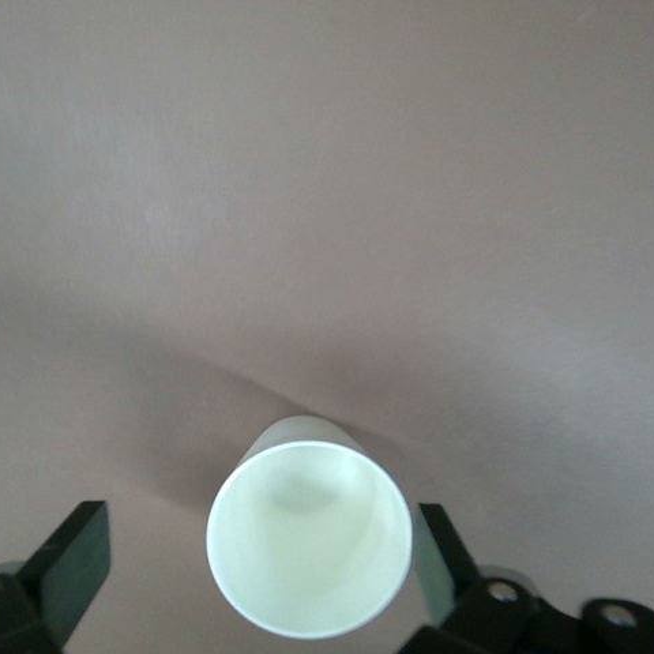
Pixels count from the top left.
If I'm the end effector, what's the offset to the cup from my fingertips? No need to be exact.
Right: 1 centimeter; down: 5 centimeters; forward: 5 centimeters
